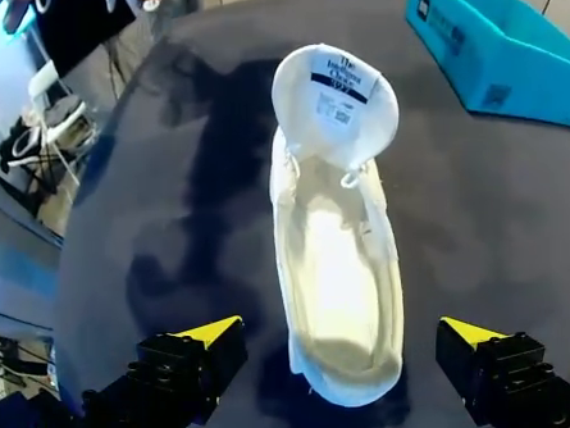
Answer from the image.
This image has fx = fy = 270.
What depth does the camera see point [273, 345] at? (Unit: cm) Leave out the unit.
22.5
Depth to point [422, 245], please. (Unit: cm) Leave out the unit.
24.2
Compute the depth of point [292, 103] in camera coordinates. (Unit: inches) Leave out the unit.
5.8
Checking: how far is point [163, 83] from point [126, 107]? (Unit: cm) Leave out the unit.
8.8
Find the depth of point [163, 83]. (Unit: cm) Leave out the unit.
45.1
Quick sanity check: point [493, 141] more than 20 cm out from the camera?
Yes.
